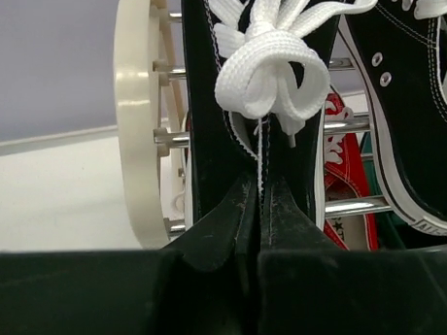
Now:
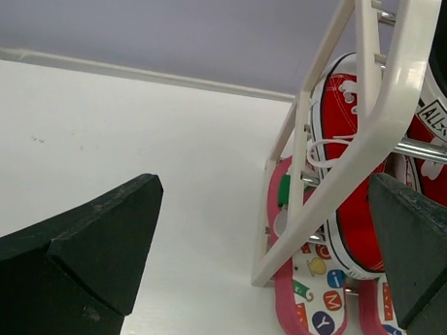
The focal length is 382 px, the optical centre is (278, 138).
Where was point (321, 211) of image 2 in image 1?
hidden
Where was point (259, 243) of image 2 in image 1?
hidden
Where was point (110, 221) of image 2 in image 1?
on the gripper
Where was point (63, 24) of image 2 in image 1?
out of view
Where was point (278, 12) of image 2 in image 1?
hidden
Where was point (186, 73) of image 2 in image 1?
[87, 125]
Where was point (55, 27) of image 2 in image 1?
out of view
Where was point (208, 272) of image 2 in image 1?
hidden
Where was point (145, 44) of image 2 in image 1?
[30, 113]
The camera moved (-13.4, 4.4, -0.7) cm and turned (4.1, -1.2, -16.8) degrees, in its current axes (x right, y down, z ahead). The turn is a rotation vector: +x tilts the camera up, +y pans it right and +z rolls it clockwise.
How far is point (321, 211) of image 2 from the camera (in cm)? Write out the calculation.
Same point in image 1: hidden, so can't triangulate
Depth: about 28.9 cm
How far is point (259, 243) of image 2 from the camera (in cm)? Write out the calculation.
Same point in image 1: hidden, so can't triangulate
Depth: about 49.6 cm
